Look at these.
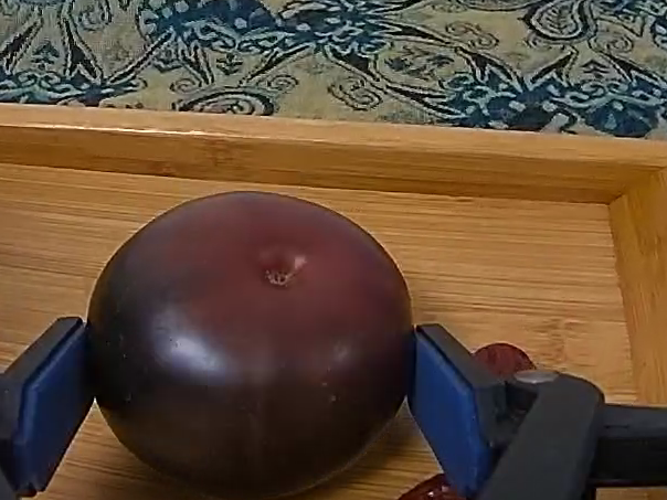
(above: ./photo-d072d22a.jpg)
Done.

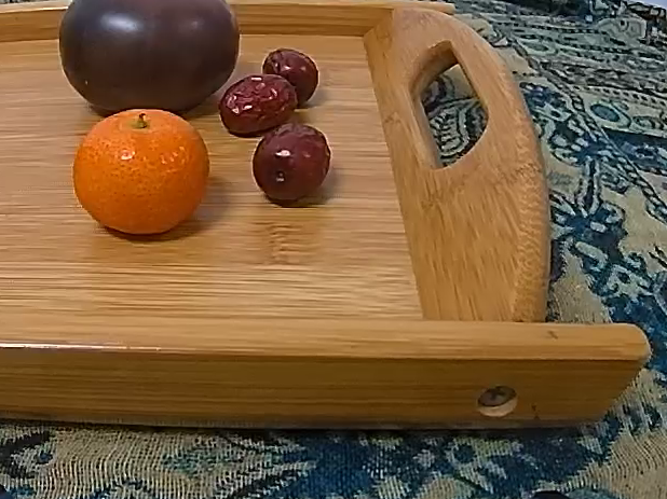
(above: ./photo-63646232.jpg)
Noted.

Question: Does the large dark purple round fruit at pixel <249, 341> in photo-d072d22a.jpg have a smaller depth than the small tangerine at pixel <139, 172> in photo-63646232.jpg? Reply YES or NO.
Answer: YES

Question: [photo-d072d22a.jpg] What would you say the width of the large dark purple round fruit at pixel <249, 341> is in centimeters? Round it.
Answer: 5 centimetres

